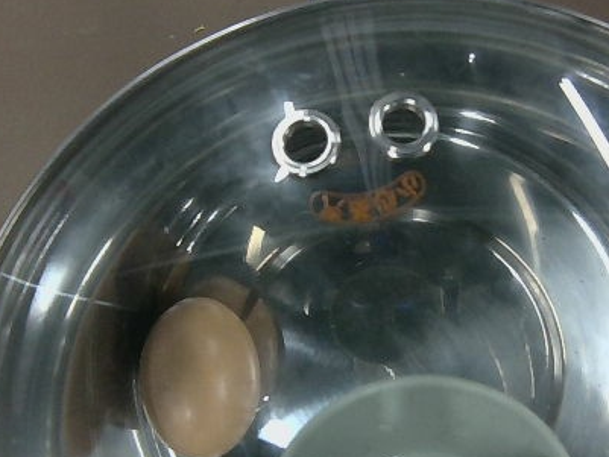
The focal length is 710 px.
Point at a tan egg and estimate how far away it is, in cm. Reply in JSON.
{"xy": [201, 363], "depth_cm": 24.5}
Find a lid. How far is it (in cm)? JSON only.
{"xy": [561, 261], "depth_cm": 27.0}
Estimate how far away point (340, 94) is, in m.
0.213
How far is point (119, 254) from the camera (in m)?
0.202
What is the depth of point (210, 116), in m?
0.198
